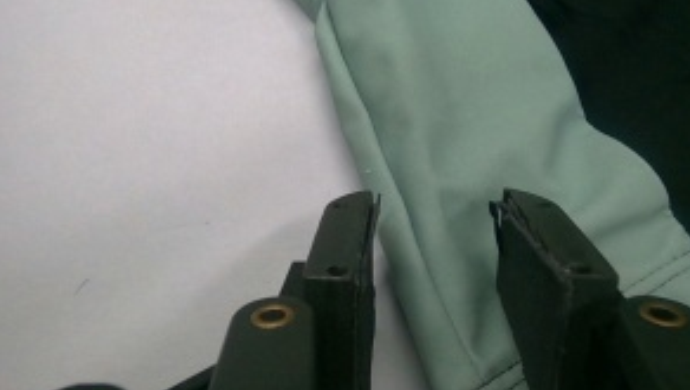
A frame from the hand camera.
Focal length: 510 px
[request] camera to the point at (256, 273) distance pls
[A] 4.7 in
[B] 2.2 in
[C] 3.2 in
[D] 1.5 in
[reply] A
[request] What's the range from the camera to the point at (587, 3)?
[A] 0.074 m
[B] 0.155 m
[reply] B
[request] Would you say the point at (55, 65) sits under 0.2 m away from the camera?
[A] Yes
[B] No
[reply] A
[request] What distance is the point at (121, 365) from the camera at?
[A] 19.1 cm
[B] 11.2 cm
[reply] B
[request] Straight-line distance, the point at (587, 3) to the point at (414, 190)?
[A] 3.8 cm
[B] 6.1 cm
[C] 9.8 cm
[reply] C
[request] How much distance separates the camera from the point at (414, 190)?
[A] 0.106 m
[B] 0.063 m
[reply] A
